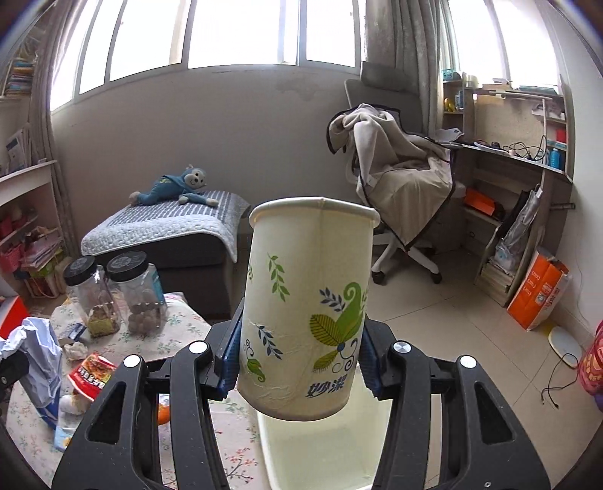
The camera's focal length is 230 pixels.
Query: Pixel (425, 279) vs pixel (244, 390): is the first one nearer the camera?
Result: no
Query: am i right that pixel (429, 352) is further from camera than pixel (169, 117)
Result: no
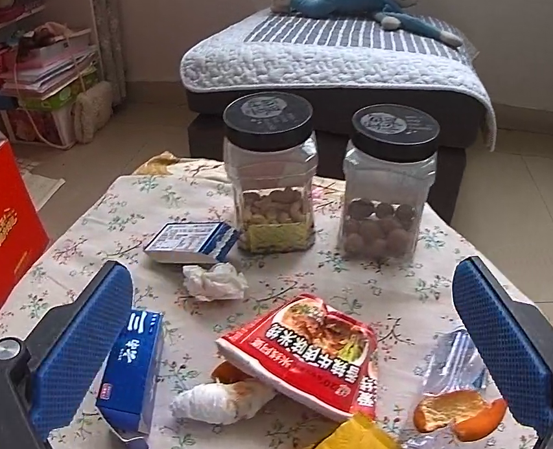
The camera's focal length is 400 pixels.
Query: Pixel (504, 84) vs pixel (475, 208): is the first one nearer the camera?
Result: no
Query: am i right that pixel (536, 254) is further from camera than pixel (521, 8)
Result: no
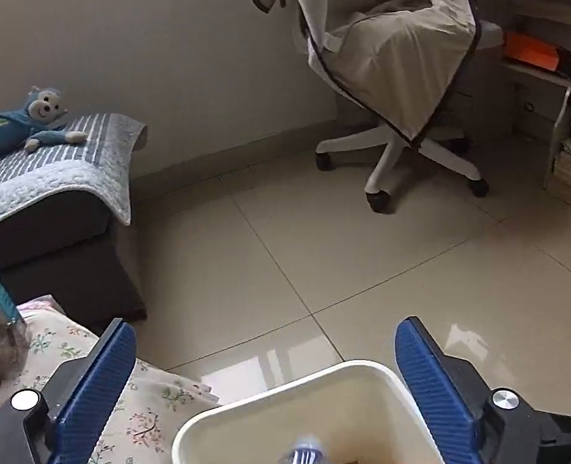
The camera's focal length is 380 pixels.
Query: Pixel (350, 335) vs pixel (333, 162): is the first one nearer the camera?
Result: yes
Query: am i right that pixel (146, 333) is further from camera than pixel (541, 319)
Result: yes
